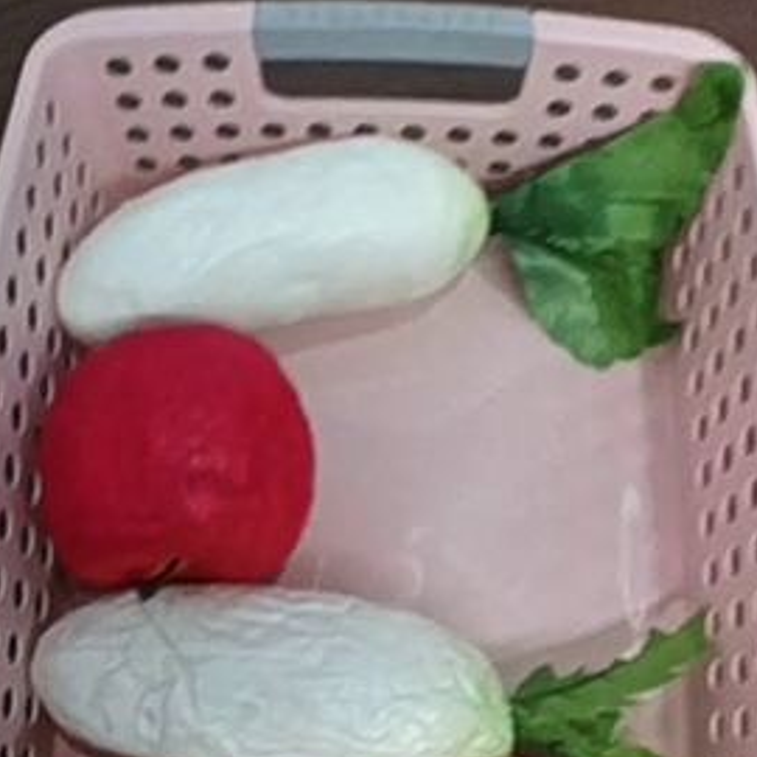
Set the gripper width for the wrinkled white radish located at (337, 228): how wide is it?
A) 0.20 meters B) 0.10 meters C) 0.05 meters D) 0.02 meters
Answer: C) 0.05 meters
What is the Euclidean distance between the pink basket located at (531, 497) and the wrinkled white radish located at (337, 228)?
A) 0.07 meters B) 0.14 meters C) 0.10 meters
Answer: C) 0.10 meters
length the wrinkled white radish located at (337, 228) please
A) 0.13 meters B) 0.58 meters C) 1.25 meters D) 0.27 meters
Answer: A) 0.13 meters
What distance separates the wrinkled white radish located at (337, 228) from the camera?
A) 0.46 meters B) 0.26 meters
Answer: B) 0.26 meters
